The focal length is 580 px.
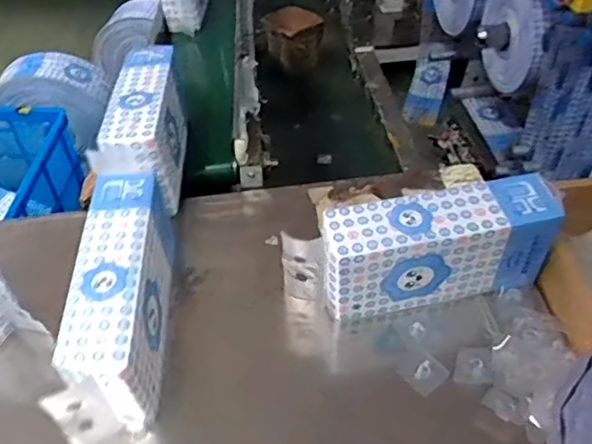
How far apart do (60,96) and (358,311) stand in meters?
1.92

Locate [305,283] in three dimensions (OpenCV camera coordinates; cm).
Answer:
(1.5, 9.7, 90.5)

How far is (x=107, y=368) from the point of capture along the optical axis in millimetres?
683

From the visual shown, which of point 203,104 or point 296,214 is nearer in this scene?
point 296,214

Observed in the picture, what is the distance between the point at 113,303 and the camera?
723 millimetres

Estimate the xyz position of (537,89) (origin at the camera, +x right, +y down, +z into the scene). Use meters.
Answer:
(0.802, -0.440, 1.911)

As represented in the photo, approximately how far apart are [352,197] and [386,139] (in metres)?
1.75

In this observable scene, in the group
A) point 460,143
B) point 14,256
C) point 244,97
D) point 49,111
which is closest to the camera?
point 14,256

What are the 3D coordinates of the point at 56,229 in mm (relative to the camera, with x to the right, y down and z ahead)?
(-428, 14, 1030)

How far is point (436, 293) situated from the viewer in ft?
2.98

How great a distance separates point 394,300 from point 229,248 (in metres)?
0.32

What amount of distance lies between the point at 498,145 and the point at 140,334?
2156 millimetres

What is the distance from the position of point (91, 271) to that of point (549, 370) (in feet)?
2.12

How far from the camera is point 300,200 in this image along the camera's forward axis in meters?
1.11

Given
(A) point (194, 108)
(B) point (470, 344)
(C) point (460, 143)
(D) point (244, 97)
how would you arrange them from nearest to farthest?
1. (B) point (470, 344)
2. (D) point (244, 97)
3. (A) point (194, 108)
4. (C) point (460, 143)

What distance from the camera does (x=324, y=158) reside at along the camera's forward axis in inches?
116.81

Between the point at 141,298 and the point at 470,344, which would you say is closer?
the point at 141,298

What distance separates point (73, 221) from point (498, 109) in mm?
2280

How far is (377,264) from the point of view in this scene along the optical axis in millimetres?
814

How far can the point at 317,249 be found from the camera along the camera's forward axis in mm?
829

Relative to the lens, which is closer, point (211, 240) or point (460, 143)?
point (211, 240)

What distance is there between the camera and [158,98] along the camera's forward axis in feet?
3.30

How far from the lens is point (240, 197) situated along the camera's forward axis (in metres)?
1.12
